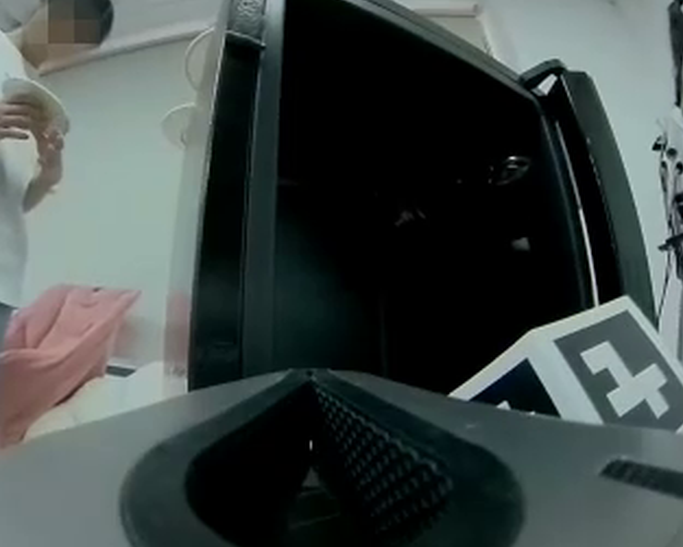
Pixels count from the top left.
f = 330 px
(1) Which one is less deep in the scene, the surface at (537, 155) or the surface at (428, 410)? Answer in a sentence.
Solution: It's the surface at (428, 410).
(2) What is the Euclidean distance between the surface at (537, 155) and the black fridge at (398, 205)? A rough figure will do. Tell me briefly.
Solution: Around 20 centimeters, point to point.
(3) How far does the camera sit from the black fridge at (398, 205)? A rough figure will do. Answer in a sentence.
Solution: The camera is 46 centimeters from the black fridge at (398, 205).
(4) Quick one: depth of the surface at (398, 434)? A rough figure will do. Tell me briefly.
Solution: Maybe 8 centimeters.
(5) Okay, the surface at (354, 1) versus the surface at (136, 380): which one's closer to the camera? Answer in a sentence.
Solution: The closer one is the surface at (354, 1).
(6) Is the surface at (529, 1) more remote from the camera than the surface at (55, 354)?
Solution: yes
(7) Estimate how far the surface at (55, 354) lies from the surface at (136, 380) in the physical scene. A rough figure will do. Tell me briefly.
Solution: Roughly 30 centimeters in a straight line.
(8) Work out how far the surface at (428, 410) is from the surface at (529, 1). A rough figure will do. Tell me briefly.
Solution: approx 231 centimeters
